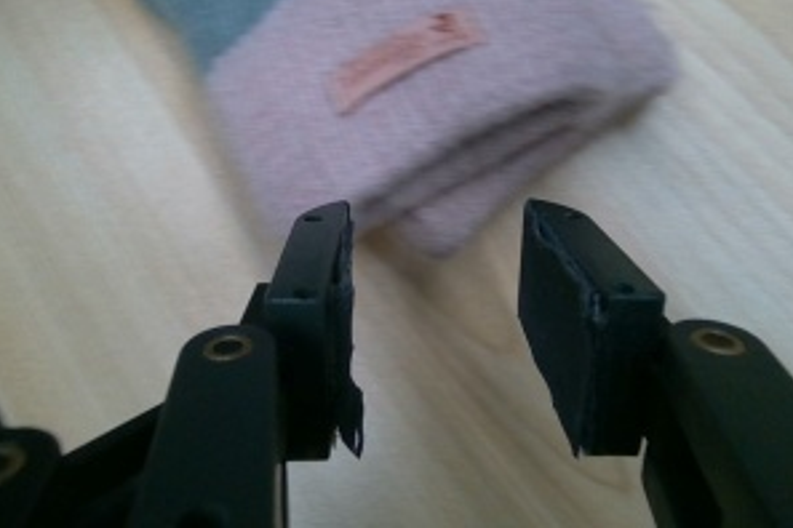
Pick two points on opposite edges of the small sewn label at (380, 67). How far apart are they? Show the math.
Physical size ≈ 3.3 cm
Edge pixels: (331, 93), (471, 20)
Size in pixels = √((471 − 331)² + (93 − 20)²) = 158 px
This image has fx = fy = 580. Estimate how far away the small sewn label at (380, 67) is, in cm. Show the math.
Distance = focal length × physical size ÷ size in pixels = 580 × 3.3 ÷ 158 = 12.1 cm
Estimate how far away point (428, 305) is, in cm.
14.3
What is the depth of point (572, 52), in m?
0.117
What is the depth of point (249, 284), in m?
0.150
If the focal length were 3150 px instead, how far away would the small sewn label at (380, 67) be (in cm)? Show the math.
Distance = focal length × physical size ÷ size in pixels = 3150 × 3.3 ÷ 158 = 65.8 cm
